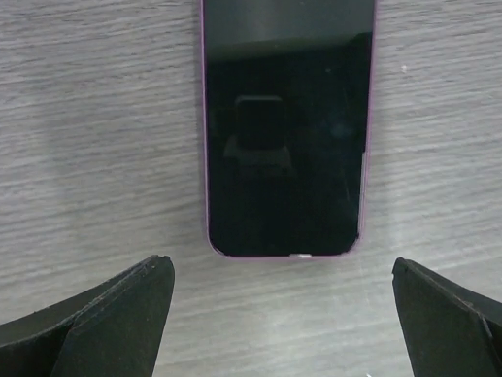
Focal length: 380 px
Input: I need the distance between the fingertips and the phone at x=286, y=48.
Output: 0.091 m
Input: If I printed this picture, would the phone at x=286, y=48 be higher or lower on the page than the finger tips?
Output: higher
